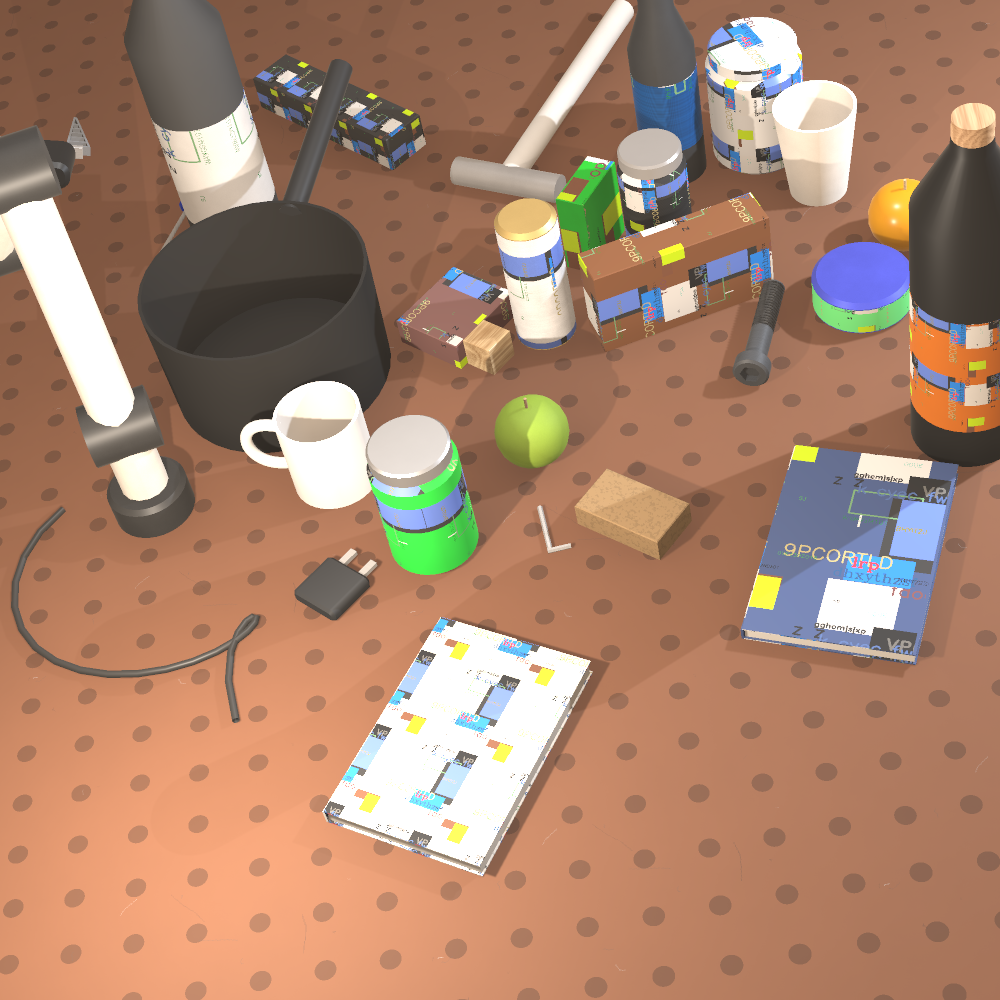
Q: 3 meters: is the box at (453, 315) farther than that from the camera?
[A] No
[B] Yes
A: [A]
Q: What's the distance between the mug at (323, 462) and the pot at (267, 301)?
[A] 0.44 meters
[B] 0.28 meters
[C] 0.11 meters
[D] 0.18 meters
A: [B]
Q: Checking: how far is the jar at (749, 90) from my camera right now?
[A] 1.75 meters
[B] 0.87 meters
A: [A]
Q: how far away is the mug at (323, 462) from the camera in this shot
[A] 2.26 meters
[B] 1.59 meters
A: [B]
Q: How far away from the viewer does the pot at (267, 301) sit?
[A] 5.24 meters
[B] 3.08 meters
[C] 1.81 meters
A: [C]
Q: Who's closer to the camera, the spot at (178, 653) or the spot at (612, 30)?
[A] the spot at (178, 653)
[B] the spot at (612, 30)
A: [A]
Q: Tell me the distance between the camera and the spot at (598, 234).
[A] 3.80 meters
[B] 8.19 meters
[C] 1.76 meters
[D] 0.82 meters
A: [C]
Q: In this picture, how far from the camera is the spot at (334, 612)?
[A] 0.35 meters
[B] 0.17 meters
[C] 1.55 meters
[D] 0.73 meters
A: [C]
